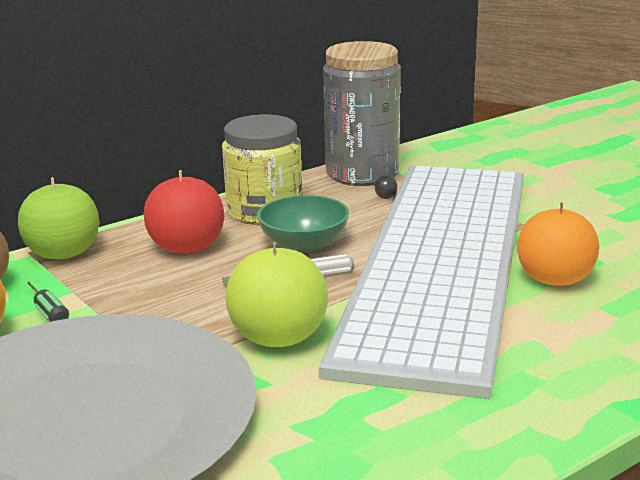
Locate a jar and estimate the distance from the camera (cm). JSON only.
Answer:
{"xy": [361, 112], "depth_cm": 103.3}

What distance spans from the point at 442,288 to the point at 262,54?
741mm

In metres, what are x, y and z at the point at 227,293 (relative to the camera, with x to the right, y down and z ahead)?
(-0.073, 0.042, 0.751)

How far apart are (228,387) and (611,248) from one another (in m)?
0.427

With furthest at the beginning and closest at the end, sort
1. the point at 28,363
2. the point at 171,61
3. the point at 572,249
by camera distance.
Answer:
the point at 171,61 → the point at 572,249 → the point at 28,363

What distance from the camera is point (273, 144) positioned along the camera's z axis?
947 millimetres

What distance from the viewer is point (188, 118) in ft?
4.640

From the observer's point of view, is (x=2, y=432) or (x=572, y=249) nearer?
(x=2, y=432)

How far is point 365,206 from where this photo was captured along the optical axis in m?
1.023

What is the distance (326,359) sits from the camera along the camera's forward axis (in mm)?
724

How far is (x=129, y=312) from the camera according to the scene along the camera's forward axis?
32.45 inches

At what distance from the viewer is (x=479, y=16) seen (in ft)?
11.244

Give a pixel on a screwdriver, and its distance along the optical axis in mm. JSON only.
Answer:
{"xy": [49, 304], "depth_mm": 806}

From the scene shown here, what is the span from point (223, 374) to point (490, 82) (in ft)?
9.720

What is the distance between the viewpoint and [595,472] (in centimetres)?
63.8

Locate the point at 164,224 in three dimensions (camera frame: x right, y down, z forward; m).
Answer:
(-0.146, -0.015, 0.888)

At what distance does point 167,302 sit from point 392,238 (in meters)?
0.224

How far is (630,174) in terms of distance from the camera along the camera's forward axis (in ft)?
3.578

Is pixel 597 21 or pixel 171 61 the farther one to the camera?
pixel 597 21
